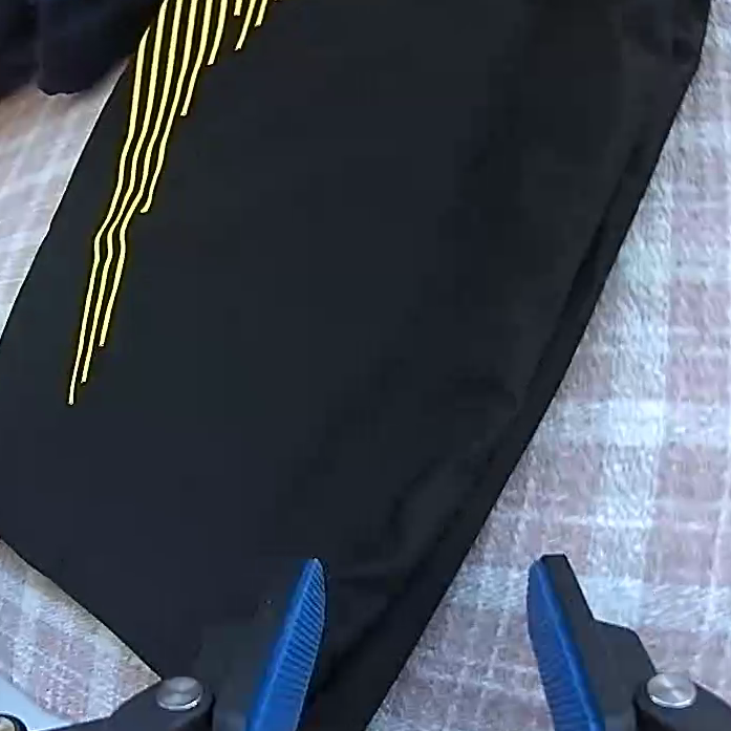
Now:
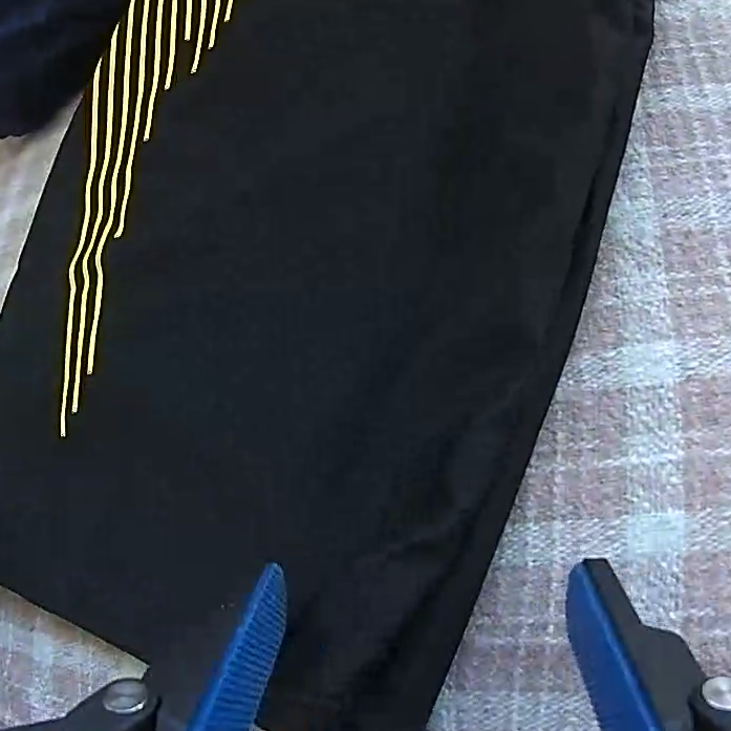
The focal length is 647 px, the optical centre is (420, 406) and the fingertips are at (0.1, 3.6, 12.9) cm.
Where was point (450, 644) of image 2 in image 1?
[392, 668]
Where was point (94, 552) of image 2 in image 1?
[88, 520]
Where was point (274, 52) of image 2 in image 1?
[317, 39]
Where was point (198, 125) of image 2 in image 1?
[235, 106]
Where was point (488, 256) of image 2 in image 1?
[486, 289]
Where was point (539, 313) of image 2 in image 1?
[528, 352]
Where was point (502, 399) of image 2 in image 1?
[478, 439]
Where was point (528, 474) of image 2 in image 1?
[492, 517]
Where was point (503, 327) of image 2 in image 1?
[489, 368]
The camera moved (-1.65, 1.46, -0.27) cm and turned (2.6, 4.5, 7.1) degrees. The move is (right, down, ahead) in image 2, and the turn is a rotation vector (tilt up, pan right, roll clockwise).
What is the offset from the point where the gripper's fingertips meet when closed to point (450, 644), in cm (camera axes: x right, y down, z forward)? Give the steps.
In image 1: (392, 668)
Lens distortion: large, but it mostly cancels out here
Without the rotation = (392, 668) rotated by (-2.6, -4.5, -7.1) degrees = (375, 709)
Parallax in x = 375 − 450 = -75 px
Pixels from centre = 375 − 420 = -45 px
Depth = (focal length × move right − pixels from centre × move ahead) / parallax = (647 × (-1.65) − (-45) × (-0.27)) / (-75) = (-1067.55 − 12.15) / (-75) = -1079.7 / (-75) = 14.4 cm
Right of the camera ≈ 0.7 cm
Down from the camera ≈ 5.6 cm
Offset = (right, down, depth) − fingertips = (0.7, 5.6, 14.4) − (0.1, 3.6, 12.9) = (0.6, 2.0, 1.5) cm
If I closed now, would that point be between the fingertips? no
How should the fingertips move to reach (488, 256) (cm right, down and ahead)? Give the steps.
In image 1: (486, 289)
Lens distortion: small
Without the rotation = (486, 289) rotated by (-2.6, -4.5, -7.1) degrees = (422, 315)
Parallax in x = 422 − 488 = -66 px
Pixels from centre = 422 − 420 = 2 px
Depth = (focal length × move right − pixels from centre × move ahead) / parallax = (647 × (-1.65) − 2 × (-0.27)) / (-66) = (-1067.55 − (-0.54)) / (-66) = -1067.01 / (-66) = 16.2 cm
Right of the camera = (x − centre x) × depth / focal length = (488 − 420) × 16.2 / 647 = 1.7 cm
Down from the camera = (y − centre y) × depth / focal length = (256 − 406) × 16.2 / 647 = -3.8 cm
Offset = (right, down, depth) − fingertips = (1.7, -3.8, 16.2) − (0.1, 3.6, 12.9) = (1.6, -7.4, 3.3) cm
If I closed now, would that point be between the fingertips? no
